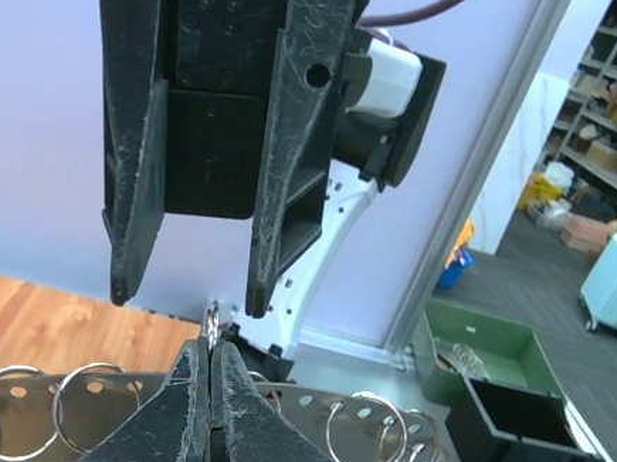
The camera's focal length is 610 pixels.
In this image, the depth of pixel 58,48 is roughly 77.2 cm.
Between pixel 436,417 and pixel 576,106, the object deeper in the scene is pixel 576,106.
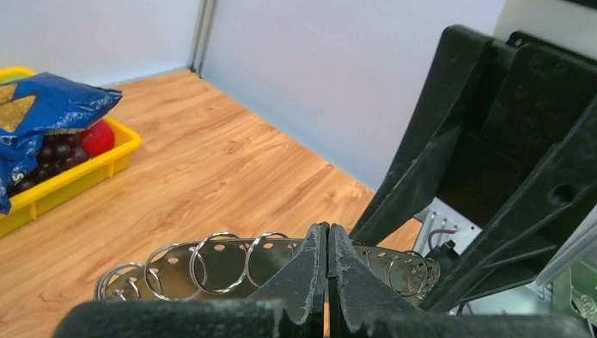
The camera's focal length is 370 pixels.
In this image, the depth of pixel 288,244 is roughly 15.3 cm.
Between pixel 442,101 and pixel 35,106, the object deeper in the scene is pixel 35,106.
